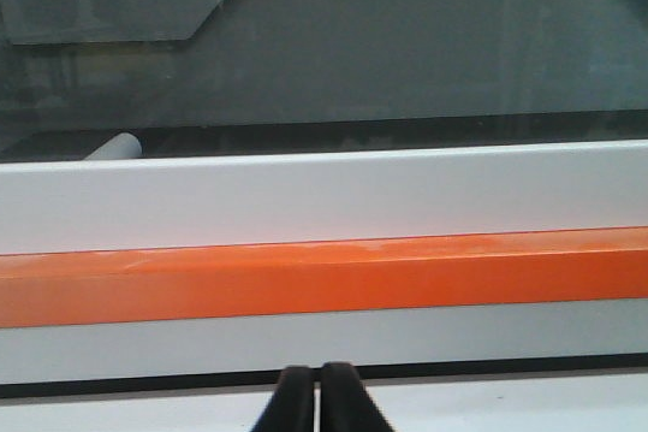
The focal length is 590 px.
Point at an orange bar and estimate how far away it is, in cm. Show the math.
Pixel: (634, 262)
Opposite edges: (329, 242), (332, 309)
Span in pixels = √((332 - 329)² + (309 - 242)²) = 67 px
Physical span ≈ 2.8 cm
Depth = focal length × physical span / span in pixels = 590 × 2.8 / 67 = 24.7 cm
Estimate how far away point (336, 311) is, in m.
0.242
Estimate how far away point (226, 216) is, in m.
0.241
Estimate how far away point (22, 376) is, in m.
0.261
